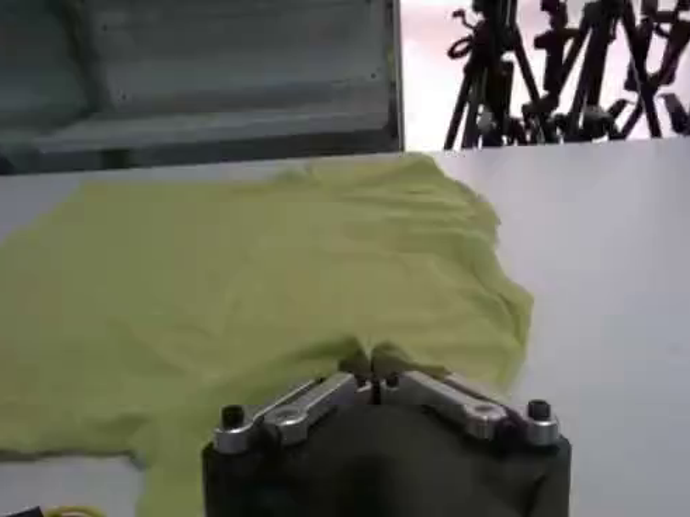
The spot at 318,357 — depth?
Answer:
29.8 centimetres
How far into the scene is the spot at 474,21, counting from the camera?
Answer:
124.3 centimetres
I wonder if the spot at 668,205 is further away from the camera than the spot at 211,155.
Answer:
no
